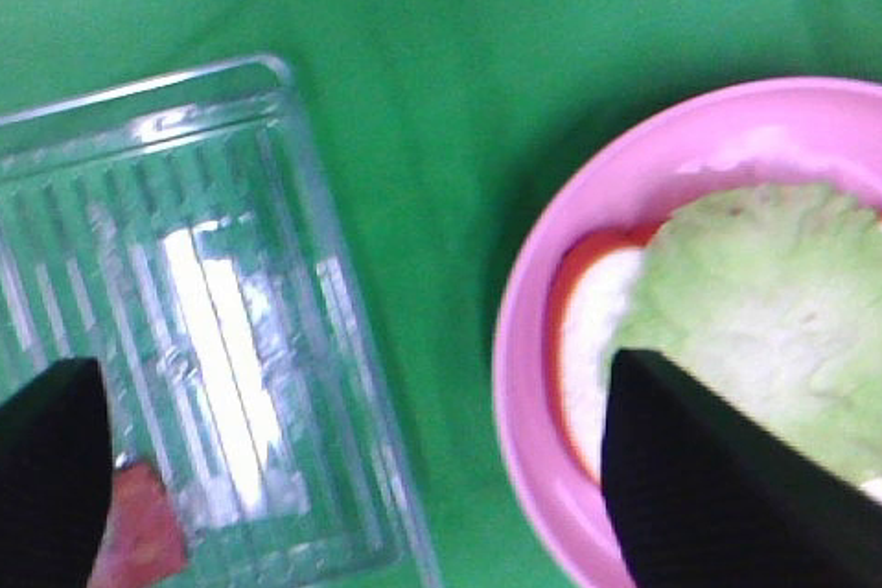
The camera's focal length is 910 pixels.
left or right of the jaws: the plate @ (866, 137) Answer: Right
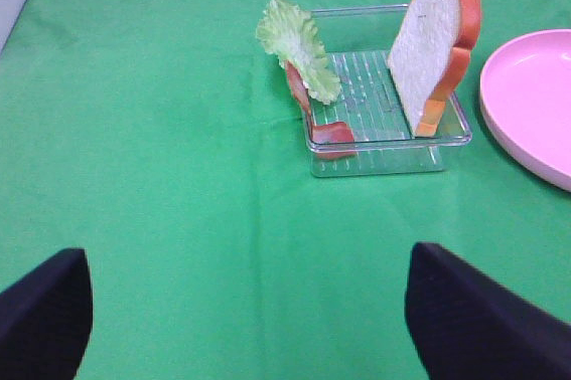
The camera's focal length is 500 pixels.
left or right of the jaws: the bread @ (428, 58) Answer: Right
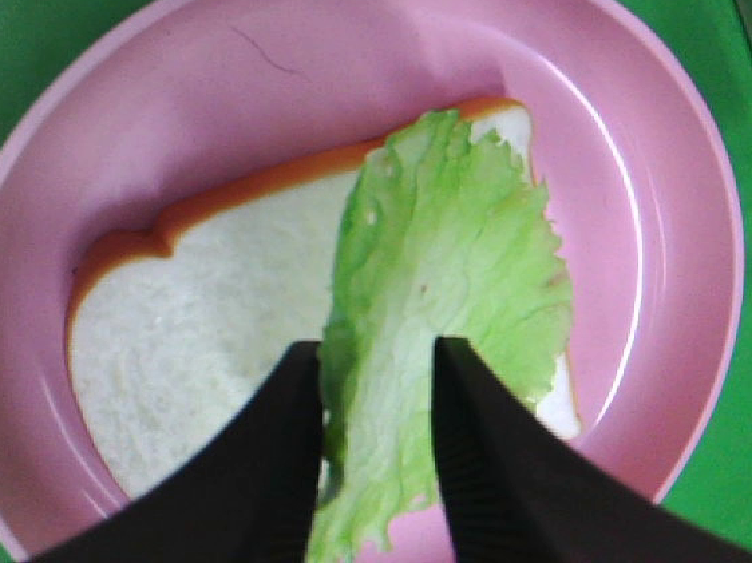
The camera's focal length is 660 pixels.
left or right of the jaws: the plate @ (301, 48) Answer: Left
